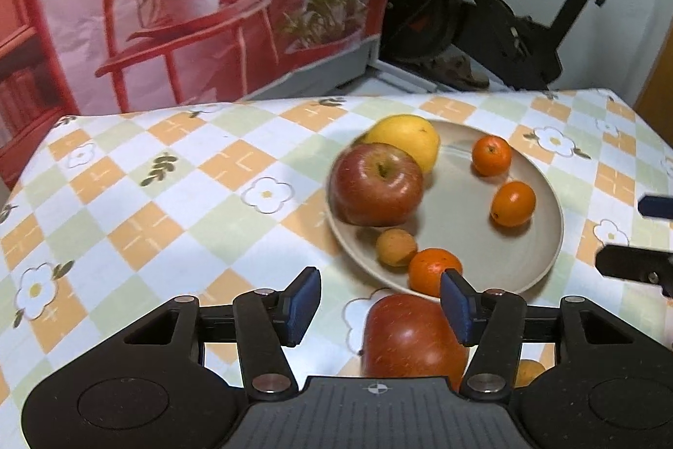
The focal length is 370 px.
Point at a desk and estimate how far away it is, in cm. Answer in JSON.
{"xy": [143, 202], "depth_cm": 27.9}
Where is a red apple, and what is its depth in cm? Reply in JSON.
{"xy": [413, 341], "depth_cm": 16.1}
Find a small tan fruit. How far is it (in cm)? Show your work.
Location: (396, 246)
Endpoints: (383, 265), (406, 231)
Size in the image = sqrt((406 - 383)^2 + (265 - 231)^2) = 41 px
True size ≈ 2.8 cm
Distance = focal length * true size / size in the image = 370 * 2.8 / 41 = 25.3 cm
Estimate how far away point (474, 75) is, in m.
1.389
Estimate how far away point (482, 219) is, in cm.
29.8
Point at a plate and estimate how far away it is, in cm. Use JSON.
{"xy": [547, 241], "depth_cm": 26.8}
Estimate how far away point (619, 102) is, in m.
0.514
